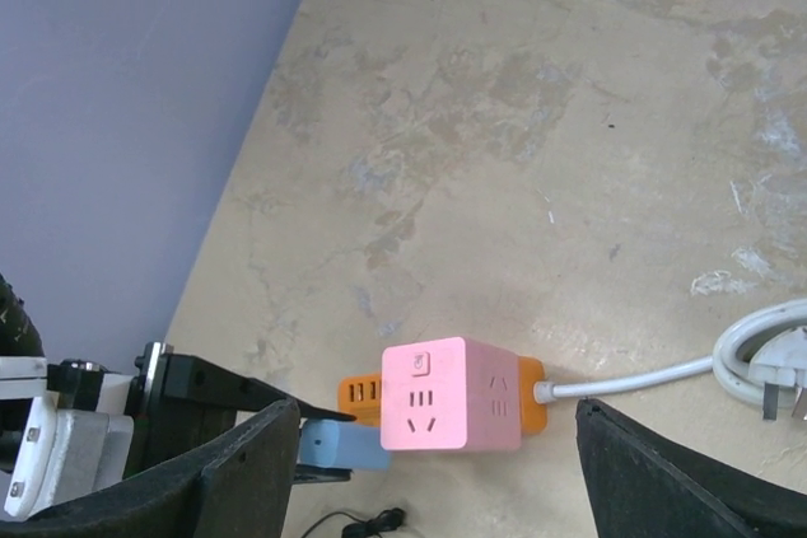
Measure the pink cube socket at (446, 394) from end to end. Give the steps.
True size ≈ 7.9 cm
Edges: (382, 394), (518, 394)
Size in the image = 518 - 382 = 136 px
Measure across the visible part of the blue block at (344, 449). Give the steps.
True size ≈ 2.6 cm
Edges: (343, 466), (347, 422)
Size in the image = √((347 - 343)² + (466 - 422)²) = 44 px
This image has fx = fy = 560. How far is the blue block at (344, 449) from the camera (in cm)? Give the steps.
Depth = focal length · true size / size in the image = 560 · 2.6 / 44 = 33.1 cm
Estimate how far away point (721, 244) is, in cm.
31.1
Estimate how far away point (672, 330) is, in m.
0.32
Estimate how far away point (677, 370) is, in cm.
30.9
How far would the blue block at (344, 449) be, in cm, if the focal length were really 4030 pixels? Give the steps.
Depth = focal length · true size / size in the image = 4030 · 2.6 / 44 = 238.1 cm
